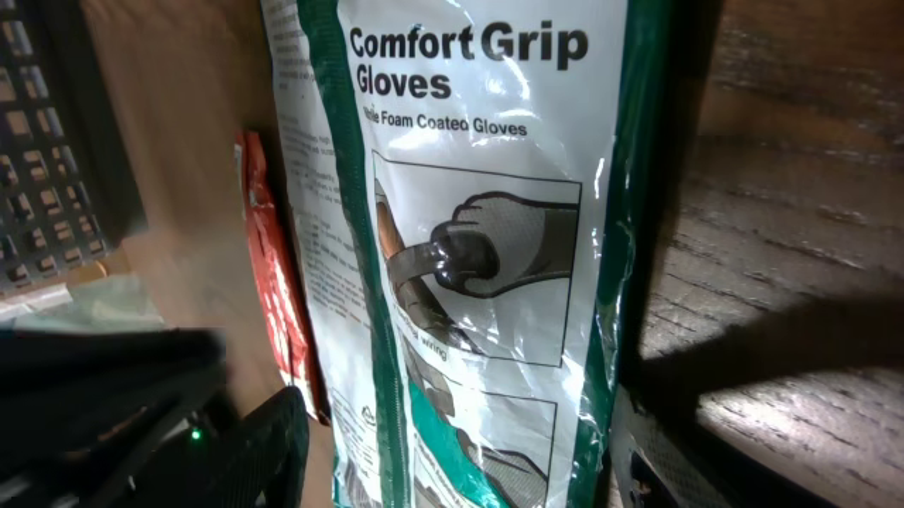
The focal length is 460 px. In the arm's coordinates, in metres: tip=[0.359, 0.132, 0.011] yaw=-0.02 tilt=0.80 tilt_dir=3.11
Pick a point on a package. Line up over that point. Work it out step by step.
Package: pixel (459, 432)
Going straight down, the gripper lands at: (478, 398)
Error right in the image ~ -0.005 m
Error up in the image ~ -0.014 m
Image right, in the arm's axes = (cos(yaw), sin(yaw)) = (cos(-0.02), sin(-0.02)) = (1.000, -0.020)
Image up, in the arm's axes = (-sin(yaw), cos(yaw)) = (0.020, 1.000)
Move = error right * image right + error up * image up = -0.005 * (1.000, -0.020) + (-0.014) * (0.020, 1.000) = (-0.005, -0.014) m
Target = tip + move = (0.359, 0.132) + (-0.005, -0.014) = (0.354, 0.118) m
Length of the move = sqrt((-0.005)**2 + (-0.014)**2) = 0.015 m
Already lined up (within 0.02 m)? 0.015 < 0.02, so yes
